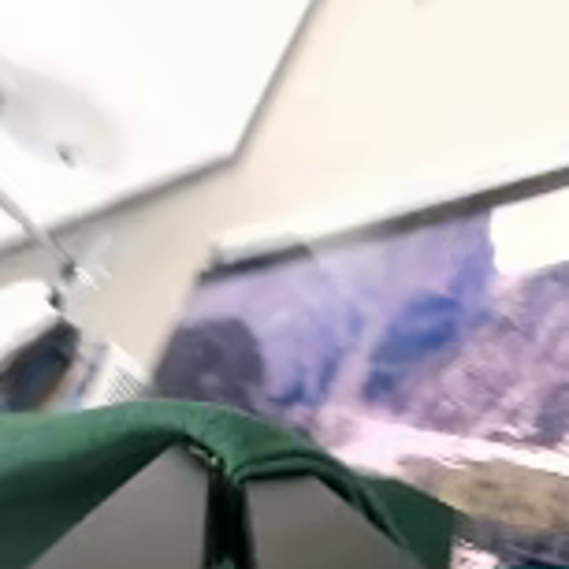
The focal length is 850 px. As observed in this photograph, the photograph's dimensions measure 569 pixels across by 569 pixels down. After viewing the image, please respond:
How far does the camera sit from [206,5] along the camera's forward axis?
1.837 m

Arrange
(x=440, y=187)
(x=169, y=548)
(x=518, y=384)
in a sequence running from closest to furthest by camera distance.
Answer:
(x=169, y=548), (x=518, y=384), (x=440, y=187)

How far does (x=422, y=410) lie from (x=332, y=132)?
827 millimetres

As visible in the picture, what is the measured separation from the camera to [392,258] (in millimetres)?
1261

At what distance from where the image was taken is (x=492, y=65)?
149.6 cm

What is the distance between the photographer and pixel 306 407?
1.122 meters

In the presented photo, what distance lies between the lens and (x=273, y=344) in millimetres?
1278

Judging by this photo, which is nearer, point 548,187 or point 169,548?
point 169,548

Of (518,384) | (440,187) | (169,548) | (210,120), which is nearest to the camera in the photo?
(169,548)

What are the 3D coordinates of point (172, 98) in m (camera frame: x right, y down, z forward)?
(-0.258, -0.429, 1.975)

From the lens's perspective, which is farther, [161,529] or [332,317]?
[332,317]

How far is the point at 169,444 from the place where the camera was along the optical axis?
0.160 m

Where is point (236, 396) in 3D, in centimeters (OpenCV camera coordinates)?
(-7.0, 16.3, 123.4)

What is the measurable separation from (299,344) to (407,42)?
2.685 ft

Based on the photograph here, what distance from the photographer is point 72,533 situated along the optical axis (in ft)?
0.364

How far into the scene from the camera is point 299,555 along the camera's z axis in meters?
0.107

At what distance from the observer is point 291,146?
1.765 metres

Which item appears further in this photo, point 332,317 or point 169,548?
point 332,317

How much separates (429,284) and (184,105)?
1.017 m

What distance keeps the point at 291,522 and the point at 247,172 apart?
1.716m

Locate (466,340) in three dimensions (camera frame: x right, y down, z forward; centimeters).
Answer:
(21.7, 6.7, 104.3)

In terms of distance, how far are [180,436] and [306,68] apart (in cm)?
193.4

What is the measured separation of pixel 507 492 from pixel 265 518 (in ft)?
2.569
